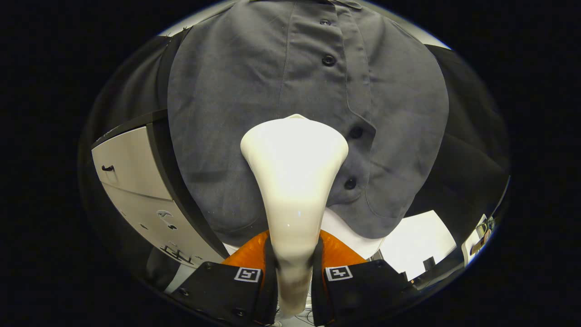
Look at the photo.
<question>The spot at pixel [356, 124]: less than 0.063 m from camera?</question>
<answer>nope</answer>
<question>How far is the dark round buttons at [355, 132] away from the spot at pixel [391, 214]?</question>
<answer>0.157 m</answer>
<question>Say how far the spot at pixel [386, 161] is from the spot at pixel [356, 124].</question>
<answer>0.069 m</answer>
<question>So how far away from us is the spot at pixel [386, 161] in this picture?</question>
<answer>0.169 m</answer>
